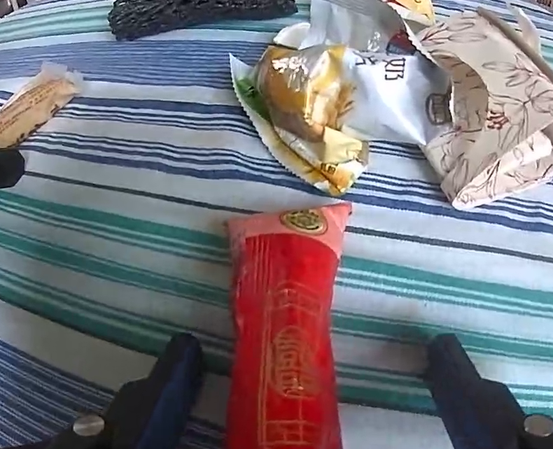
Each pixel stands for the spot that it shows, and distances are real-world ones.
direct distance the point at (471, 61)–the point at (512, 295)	9.5cm.
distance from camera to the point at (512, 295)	14.2cm.
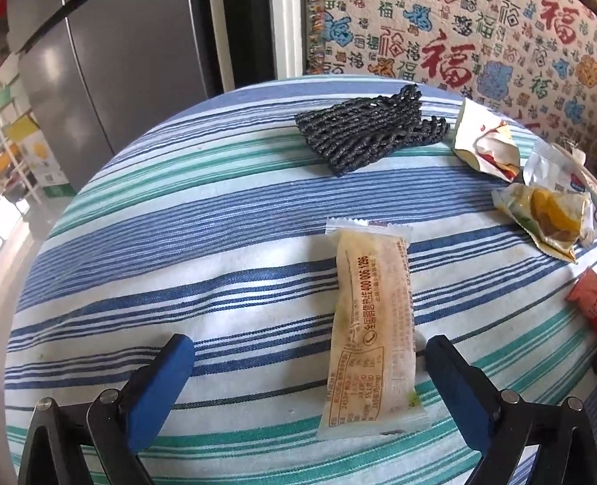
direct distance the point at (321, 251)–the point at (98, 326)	13.0cm.
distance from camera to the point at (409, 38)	39.2cm.
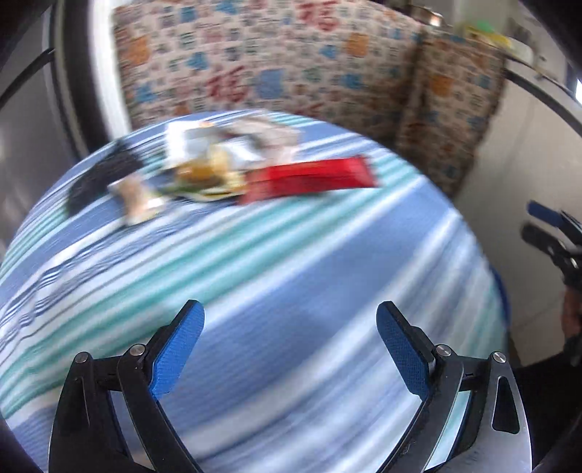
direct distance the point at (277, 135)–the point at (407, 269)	17.3cm.
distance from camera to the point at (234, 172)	19.5cm.
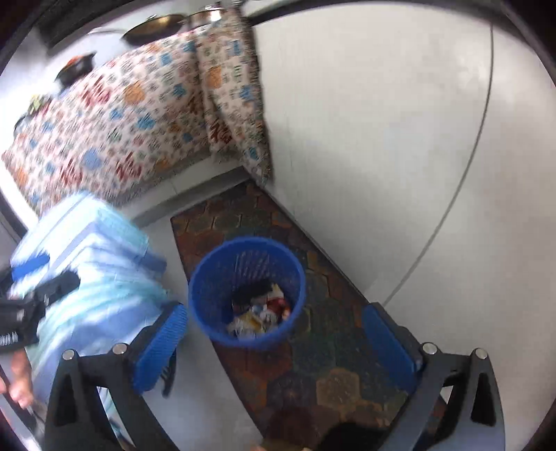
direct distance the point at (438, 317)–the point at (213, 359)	57.3cm.
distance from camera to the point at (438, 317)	29.8cm.
